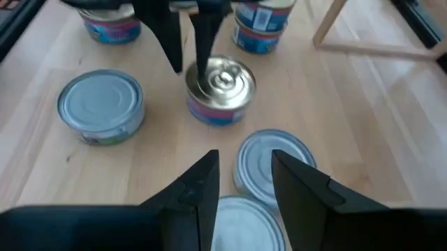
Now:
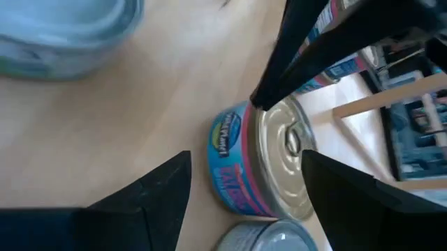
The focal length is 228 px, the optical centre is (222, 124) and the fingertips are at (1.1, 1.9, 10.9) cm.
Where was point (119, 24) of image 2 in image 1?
[137, 97]
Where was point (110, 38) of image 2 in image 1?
[137, 106]
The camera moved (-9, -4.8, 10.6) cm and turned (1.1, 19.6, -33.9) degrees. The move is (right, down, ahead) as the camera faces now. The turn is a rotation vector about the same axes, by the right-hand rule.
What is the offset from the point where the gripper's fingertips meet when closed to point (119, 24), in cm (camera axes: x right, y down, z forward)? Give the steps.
Match in image 1: (137, 97)
Lens distortion: small
Corrected for the turn = (137, 97) rotated by (-1.1, -19.6, 33.9) degrees = (74, 20)
Shift in x = 74 - 119 = -45 px
Pixels from centre = 74 - 222 = -148 px
Depth = (focal length * move right - pixels from centre * move ahead) / shift = (228 * (-9) - (-148) * 10.6) / (-45) = (-2052 - (-1568.8)) / (-45) = -483.2 / (-45) = 10.7 cm
Right of the camera = (x - centre x) * depth / focal length = (119 - 222) * 10.7 / 228 = -4.8 cm
Down from the camera = (y - centre y) * depth / focal length = (24 - 124) * 10.7 / 228 = -4.7 cm
From the fingertips = (right, down, depth) - fingertips = (-4.8, -4.7, 10.7) - (1.1, 1.9, 10.9) = (-5.9, -6.6, -0.2) cm
Between the fingers? no
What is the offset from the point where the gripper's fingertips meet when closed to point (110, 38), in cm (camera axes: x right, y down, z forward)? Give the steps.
Match in image 1: (137, 106)
Lens distortion: small
Corrected for the turn = (137, 106) rotated by (-1.1, -19.6, 33.9) degrees = (67, 29)
Shift in x = 67 - 110 = -43 px
Pixels from centre = 67 - 222 = -155 px
Depth = (focal length * move right - pixels from centre * move ahead) / shift = (228 * (-9) - (-155) * 10.6) / (-43) = (-2052 - (-1643)) / (-43) = -409 / (-43) = 9.5 cm
Right of the camera = (x - centre x) * depth / focal length = (110 - 222) * 9.5 / 228 = -4.7 cm
Down from the camera = (y - centre y) * depth / focal length = (38 - 124) * 9.5 / 228 = -3.6 cm
From the fingertips = (right, down, depth) - fingertips = (-4.7, -3.6, 9.5) - (1.1, 1.9, 10.9) = (-5.8, -5.5, -1.4) cm
Between the fingers? no
